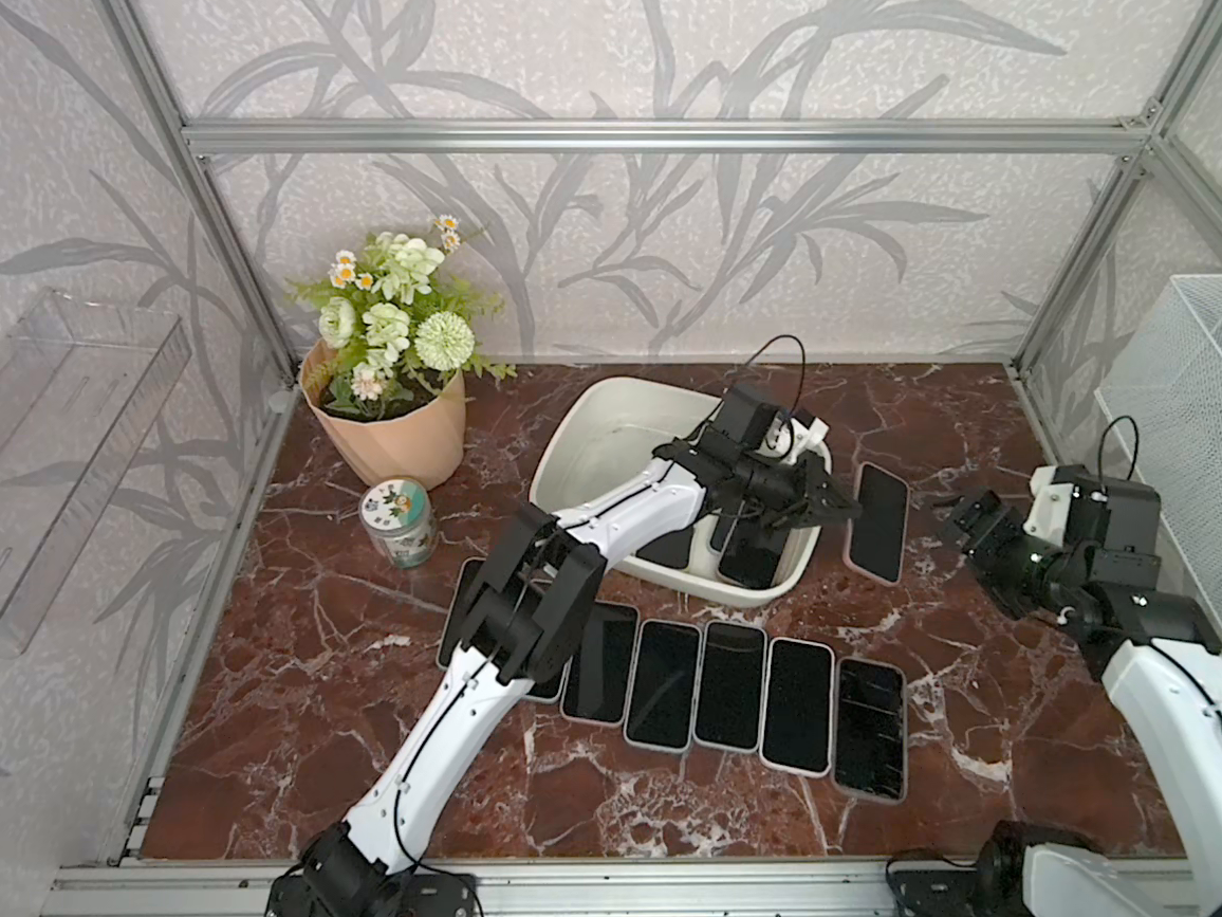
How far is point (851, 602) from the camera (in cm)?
97.0
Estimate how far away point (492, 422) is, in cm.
116.0
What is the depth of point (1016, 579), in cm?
69.9
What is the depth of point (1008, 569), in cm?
70.9
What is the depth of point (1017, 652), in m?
0.928
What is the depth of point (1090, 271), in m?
1.102
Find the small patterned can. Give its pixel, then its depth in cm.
(397, 515), 95.0 cm
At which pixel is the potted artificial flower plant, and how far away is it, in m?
(385, 382), 0.951 m
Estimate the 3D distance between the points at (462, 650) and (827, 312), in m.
0.804
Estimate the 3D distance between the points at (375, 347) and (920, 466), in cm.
75.0
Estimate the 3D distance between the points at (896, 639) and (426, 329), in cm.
66.1
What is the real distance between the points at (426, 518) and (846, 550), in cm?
51.3
